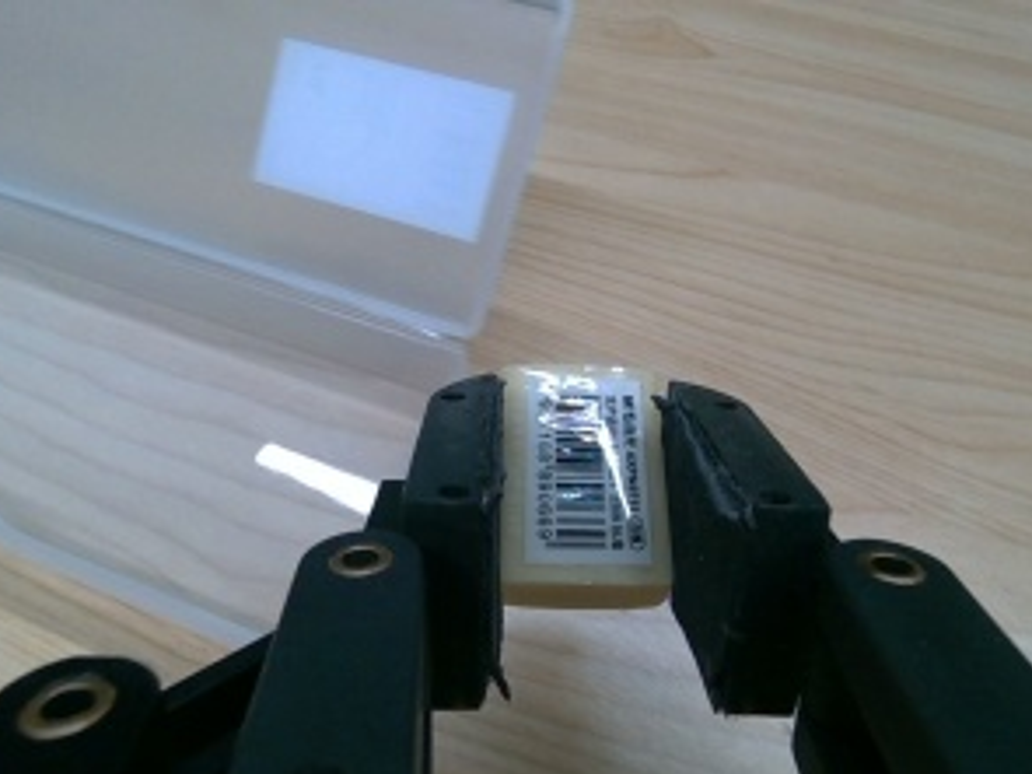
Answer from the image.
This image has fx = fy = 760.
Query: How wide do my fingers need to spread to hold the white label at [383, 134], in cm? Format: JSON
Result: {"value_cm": 3}
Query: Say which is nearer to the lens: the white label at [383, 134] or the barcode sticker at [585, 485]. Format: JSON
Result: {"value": "barcode sticker"}
